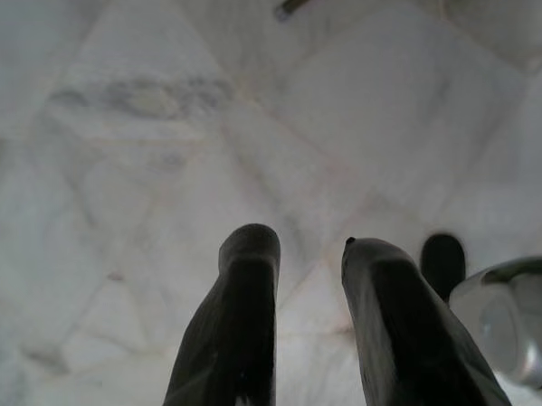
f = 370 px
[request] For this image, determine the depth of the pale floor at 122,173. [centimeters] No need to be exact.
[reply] I'd say 73 centimeters.
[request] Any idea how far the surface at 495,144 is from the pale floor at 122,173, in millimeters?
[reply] It's about 667 millimeters.
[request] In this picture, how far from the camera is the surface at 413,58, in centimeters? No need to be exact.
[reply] It's about 60 centimeters away.
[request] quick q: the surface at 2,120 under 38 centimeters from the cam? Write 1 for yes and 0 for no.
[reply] 0
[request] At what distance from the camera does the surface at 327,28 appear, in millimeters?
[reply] Estimated at 633 millimeters.
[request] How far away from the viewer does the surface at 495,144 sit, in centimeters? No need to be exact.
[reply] It's roughly 58 centimeters from the lens.
